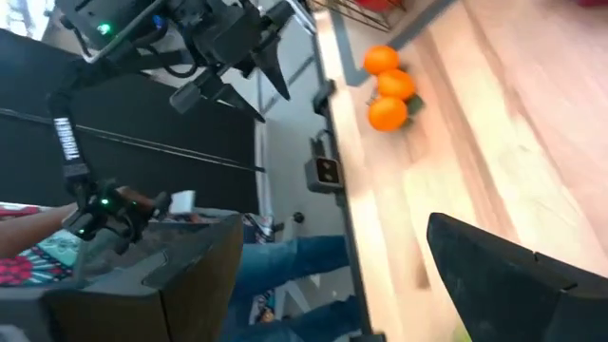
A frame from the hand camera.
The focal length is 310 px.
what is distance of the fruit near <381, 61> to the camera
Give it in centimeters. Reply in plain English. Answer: From the lens, the fruit near <381, 61> is about 36.8 centimeters away.
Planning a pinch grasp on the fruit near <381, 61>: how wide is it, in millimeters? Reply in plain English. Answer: The estimated width of the fruit near <381, 61> is 41 millimeters.
